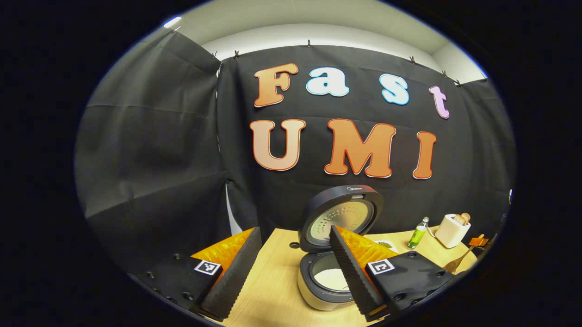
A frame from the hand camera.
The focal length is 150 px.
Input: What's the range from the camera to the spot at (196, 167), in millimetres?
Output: Approx. 707 mm.
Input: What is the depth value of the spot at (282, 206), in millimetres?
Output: Approx. 912 mm.
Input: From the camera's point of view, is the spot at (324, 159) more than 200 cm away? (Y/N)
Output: N.
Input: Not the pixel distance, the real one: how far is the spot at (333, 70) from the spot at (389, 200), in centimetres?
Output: Approx. 92.0 cm.
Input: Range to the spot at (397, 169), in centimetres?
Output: Approx. 65.8 cm.
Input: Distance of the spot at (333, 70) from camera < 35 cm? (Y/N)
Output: N.
